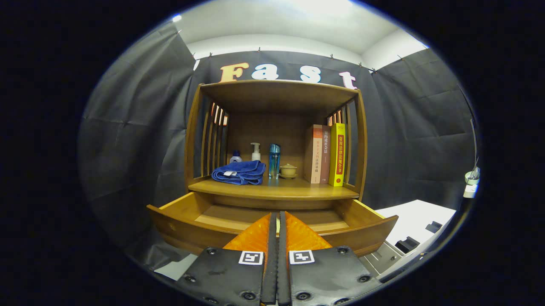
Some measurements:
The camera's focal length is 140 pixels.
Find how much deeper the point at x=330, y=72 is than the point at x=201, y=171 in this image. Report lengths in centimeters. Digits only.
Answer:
61.4
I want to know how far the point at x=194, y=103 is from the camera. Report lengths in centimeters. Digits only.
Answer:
42.3
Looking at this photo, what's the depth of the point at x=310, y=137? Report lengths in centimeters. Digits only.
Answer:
67.4
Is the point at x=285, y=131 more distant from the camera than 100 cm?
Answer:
No.
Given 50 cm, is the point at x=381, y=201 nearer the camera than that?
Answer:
No.
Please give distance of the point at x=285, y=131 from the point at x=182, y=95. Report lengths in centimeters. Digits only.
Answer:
122.6
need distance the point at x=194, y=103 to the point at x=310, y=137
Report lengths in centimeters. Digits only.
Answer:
55.3
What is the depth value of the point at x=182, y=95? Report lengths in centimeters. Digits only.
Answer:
107.4
